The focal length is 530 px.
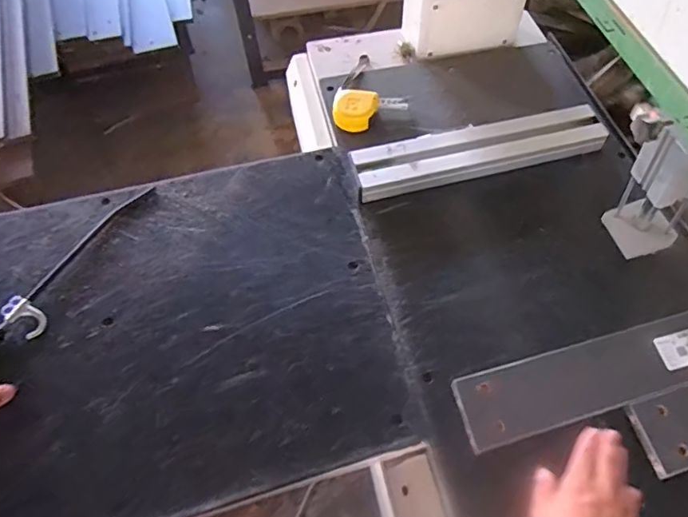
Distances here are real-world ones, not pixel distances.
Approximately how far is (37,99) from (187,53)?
0.45 m

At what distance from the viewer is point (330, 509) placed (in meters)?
1.34

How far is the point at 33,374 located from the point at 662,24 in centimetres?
78.2

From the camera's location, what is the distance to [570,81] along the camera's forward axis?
2.941ft

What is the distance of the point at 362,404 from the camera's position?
25.67 inches

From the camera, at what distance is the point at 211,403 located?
2.185 feet

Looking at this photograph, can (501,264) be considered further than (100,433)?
Yes

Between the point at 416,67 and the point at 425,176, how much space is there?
272mm

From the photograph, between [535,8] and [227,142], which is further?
[227,142]

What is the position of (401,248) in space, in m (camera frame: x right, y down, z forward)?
(0.085, -0.016, 0.756)

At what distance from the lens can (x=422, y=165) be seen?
0.77m

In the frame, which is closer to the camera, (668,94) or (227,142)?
(668,94)

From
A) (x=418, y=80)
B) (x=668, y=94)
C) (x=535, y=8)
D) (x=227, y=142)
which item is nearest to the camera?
(x=668, y=94)

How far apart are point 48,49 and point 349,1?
1058mm

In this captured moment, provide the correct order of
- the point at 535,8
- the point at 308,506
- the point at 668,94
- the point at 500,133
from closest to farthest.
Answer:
the point at 668,94 < the point at 500,133 < the point at 535,8 < the point at 308,506

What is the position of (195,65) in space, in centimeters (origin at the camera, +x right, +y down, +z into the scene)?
(-48.6, -64.4, 178.1)

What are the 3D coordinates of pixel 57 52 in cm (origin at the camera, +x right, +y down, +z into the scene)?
(-74.9, -54.9, 145.9)

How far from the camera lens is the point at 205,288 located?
737 mm

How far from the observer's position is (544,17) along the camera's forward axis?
1.09 m

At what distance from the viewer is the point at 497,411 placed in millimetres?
624

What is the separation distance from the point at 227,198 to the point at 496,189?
0.41 m

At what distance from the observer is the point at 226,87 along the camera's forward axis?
6.102 feet

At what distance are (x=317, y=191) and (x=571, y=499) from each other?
50.8cm
